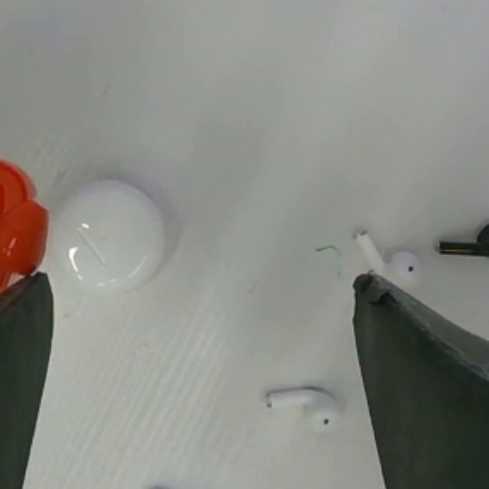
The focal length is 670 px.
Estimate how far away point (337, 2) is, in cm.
30.3
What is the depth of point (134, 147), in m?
0.300
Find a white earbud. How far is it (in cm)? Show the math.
Location: (322, 407)
Endpoints: (278, 390), (338, 419)
Size in the image = sqrt((338 - 278)^2 + (419 - 390)^2) = 67 px
Real size ≈ 2.9 cm
Distance = focal length * real size / size in the image = 670 * 2.9 / 67 = 29.0 cm
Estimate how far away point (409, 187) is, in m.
0.300
